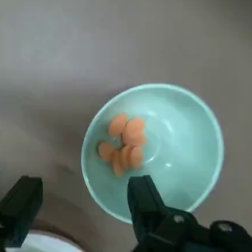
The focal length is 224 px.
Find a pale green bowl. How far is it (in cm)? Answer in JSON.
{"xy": [154, 148], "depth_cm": 23.2}
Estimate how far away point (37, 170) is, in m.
0.231
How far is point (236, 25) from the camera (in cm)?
23.7
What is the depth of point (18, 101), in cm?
22.1
